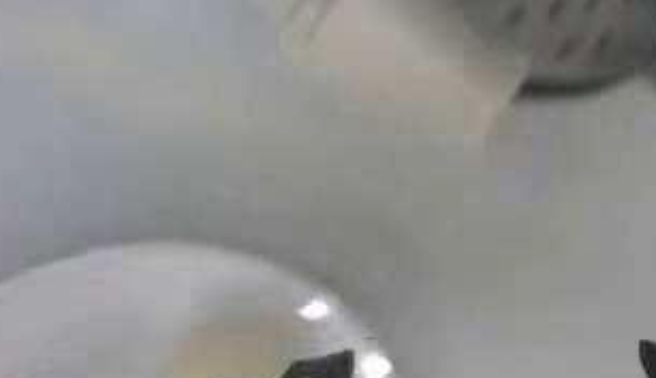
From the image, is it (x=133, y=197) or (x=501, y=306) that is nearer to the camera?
(x=133, y=197)

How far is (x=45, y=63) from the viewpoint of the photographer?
422mm

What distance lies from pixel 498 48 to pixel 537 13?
8.4 cm

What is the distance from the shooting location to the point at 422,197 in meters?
0.476

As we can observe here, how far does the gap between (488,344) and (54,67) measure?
1.052 ft

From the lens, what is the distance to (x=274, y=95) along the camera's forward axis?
0.452 meters

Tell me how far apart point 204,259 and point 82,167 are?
0.275 ft

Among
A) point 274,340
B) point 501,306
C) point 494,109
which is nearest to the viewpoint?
point 494,109

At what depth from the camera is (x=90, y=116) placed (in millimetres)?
427

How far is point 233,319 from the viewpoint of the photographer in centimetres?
43.4

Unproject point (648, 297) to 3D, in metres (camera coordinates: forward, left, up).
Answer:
(0.521, -0.252, -0.087)

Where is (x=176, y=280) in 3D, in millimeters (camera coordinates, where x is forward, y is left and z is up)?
(421, 83, -52)

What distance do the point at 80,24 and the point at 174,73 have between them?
0.055 meters

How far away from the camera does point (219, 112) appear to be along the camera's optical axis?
444mm

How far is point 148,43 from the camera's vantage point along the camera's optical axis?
1.427 feet

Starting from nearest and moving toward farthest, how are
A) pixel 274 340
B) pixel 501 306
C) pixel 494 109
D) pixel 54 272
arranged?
pixel 494 109 → pixel 54 272 → pixel 274 340 → pixel 501 306

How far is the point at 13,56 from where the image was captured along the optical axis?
419 millimetres

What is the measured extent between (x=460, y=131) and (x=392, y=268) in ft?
0.679

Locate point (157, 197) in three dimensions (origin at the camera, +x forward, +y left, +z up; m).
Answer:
(0.435, 0.096, -0.005)

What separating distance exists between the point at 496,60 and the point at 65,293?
0.267 metres

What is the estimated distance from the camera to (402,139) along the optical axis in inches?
18.60

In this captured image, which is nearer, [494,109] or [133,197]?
[494,109]

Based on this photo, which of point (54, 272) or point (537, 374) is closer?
point (54, 272)
